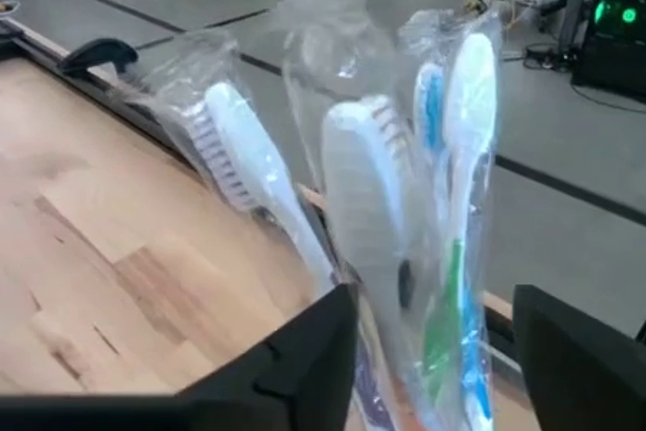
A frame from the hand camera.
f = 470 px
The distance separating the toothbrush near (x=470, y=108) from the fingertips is 0.050 m.
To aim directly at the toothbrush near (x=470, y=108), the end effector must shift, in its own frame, up.
